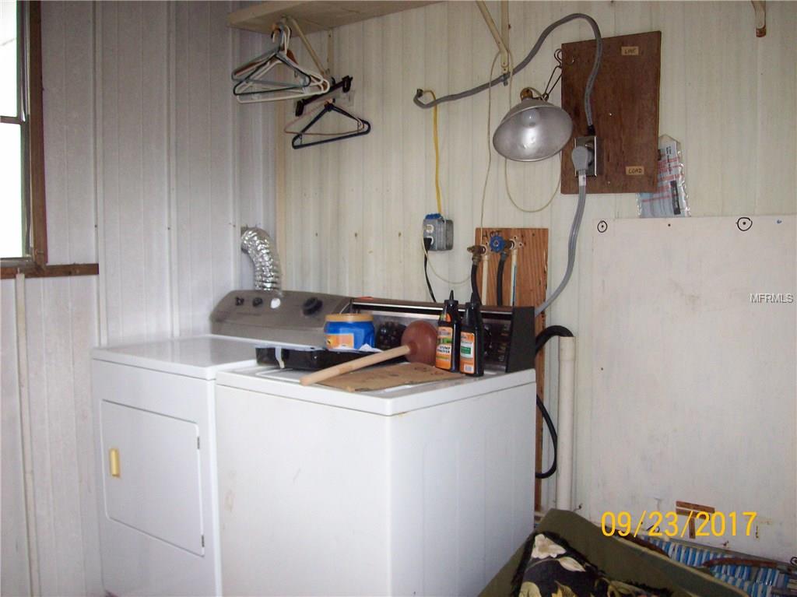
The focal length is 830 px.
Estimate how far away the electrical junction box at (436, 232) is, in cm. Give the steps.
Endpoints: (437, 212), (437, 251)
True span ~ 13.5 cm
Apparent span = 251 - 212 = 39 px
Distance from the camera = focal length * true span / apparent span = 830 * 13.5 / 39 = 287.3 cm
